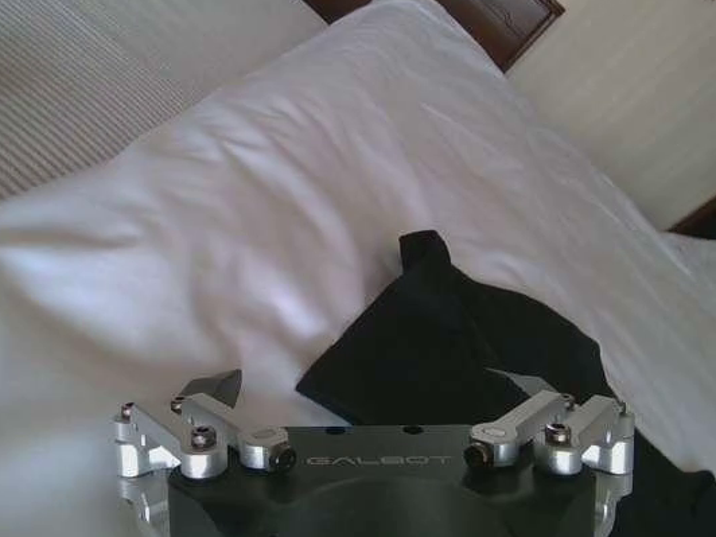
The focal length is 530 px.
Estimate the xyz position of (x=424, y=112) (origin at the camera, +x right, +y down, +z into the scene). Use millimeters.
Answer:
(84, -198, 674)

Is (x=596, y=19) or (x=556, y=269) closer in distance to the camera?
(x=556, y=269)

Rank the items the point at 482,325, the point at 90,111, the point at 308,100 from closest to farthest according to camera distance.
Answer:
the point at 482,325 < the point at 308,100 < the point at 90,111

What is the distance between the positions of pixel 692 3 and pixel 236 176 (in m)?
3.453

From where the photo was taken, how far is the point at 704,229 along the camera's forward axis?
10.881 feet

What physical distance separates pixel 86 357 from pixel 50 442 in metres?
0.032

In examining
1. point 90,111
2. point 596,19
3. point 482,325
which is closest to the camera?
point 482,325

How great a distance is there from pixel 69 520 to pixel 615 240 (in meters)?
0.891

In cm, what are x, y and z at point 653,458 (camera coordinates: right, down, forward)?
(23.0, 14.8, 42.5)

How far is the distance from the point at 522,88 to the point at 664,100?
795 millimetres

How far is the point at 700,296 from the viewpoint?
3.495 ft

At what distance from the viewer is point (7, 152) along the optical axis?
41.7 cm

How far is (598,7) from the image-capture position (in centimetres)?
295.3

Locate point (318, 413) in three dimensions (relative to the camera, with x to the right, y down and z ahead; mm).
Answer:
(-17, 63, 233)

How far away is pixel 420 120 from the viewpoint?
62.1 cm

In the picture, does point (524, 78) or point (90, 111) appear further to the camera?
point (524, 78)

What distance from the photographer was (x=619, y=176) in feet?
11.093

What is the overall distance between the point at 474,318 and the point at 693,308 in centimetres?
72.6

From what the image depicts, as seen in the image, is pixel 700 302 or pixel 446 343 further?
pixel 700 302

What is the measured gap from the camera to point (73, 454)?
15.8 cm

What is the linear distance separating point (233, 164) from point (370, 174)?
0.144m

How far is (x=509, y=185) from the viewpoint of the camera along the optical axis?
656 mm

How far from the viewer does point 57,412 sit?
0.531ft
